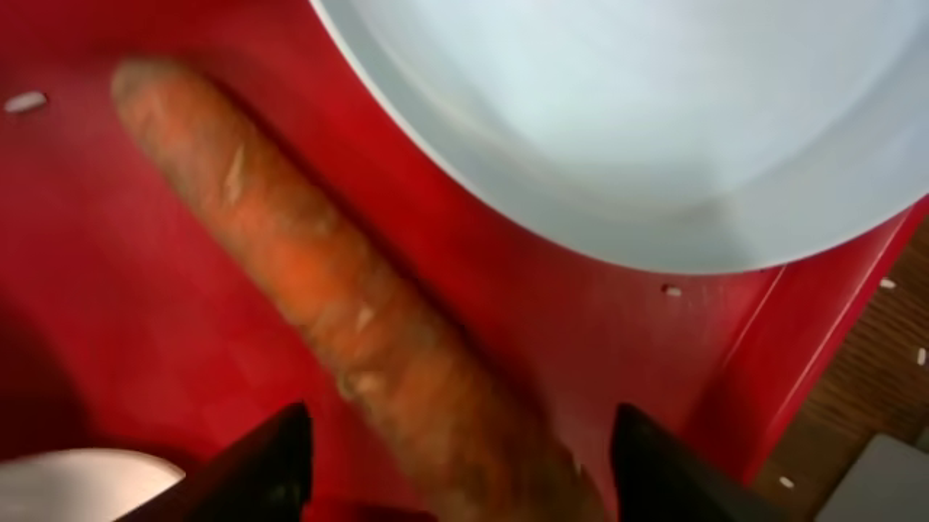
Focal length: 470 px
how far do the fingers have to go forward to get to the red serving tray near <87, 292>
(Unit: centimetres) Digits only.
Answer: 1.3
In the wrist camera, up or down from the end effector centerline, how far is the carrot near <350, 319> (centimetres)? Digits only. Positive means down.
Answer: -2.5
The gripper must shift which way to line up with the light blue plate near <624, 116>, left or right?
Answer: right
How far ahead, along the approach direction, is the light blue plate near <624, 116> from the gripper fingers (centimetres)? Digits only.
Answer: 4.1
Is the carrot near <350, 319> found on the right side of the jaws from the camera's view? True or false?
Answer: false
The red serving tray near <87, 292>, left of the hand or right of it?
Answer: left
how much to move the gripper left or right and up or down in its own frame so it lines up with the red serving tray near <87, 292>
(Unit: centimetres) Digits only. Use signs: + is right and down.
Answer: (-7.7, -2.4)
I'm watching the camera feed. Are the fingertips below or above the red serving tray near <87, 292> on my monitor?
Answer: below
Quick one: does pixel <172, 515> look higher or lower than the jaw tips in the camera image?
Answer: lower
